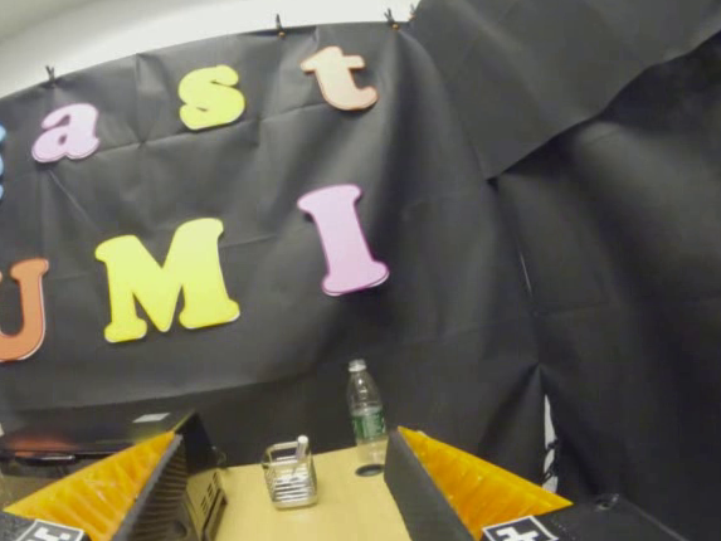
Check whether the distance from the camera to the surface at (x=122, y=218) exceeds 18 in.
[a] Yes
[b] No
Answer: [a]
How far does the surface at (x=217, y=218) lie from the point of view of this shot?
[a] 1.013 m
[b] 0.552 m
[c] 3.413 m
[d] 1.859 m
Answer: [a]
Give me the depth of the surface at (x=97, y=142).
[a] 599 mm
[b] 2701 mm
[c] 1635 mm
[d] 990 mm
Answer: [d]
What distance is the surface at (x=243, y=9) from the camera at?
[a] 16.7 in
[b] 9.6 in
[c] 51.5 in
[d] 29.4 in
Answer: [c]
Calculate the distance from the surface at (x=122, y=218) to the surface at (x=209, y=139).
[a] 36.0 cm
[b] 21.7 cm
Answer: [a]
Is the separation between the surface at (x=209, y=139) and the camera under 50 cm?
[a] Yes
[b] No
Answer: [b]
